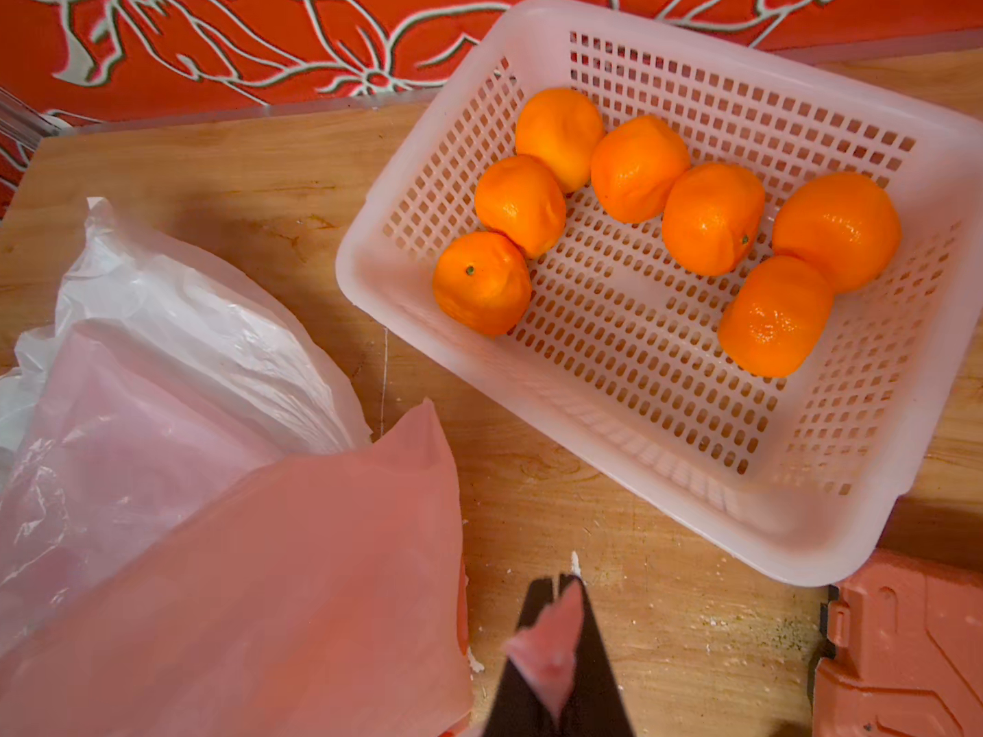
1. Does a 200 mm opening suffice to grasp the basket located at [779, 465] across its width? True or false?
false
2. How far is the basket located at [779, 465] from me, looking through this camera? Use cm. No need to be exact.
about 31 cm
